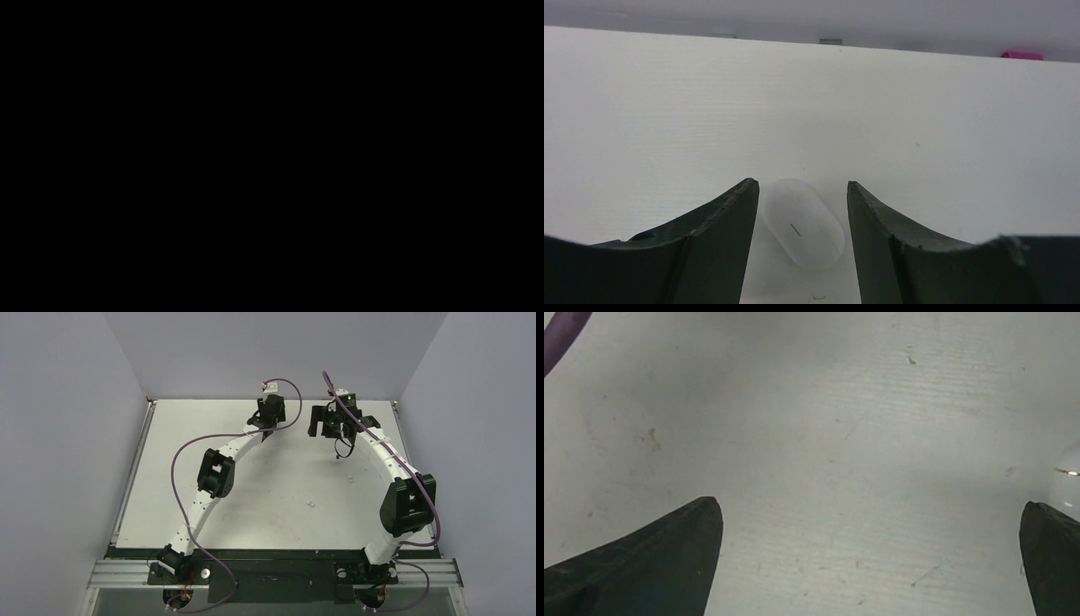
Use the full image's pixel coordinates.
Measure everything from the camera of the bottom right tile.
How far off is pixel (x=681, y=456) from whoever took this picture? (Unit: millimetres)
366 millimetres, roughly.
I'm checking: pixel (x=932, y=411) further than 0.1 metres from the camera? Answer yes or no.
yes
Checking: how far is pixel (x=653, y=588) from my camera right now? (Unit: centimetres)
That's 10.9 centimetres.
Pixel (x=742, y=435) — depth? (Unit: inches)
Roughly 13.8 inches from the viewpoint.
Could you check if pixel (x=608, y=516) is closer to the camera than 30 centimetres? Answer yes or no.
no
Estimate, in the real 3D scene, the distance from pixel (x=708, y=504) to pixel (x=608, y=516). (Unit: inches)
The distance is about 10.7 inches.
